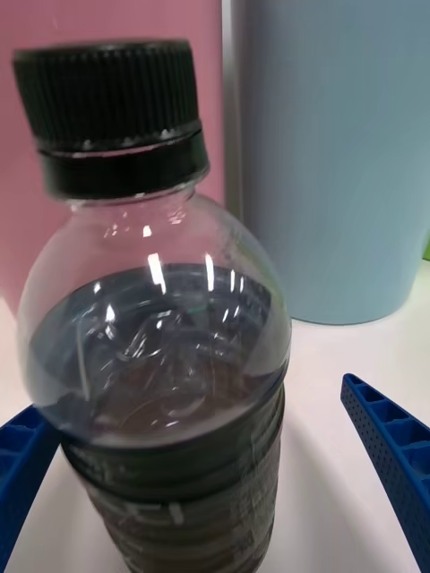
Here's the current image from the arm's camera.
From the look of it, the surface at 293,98 is 19.1 cm from the camera.
Between the surface at 324,201 and the surface at 368,510, the greater distance from the camera belongs to the surface at 324,201.
The camera is separated from the surface at 347,442 by 19.0 cm.
As the crow flies, the surface at 317,200 to the surface at 324,201 is 0.4 cm.
As the crow flies, the surface at 293,98 to the surface at 271,254 is 10.2 cm.
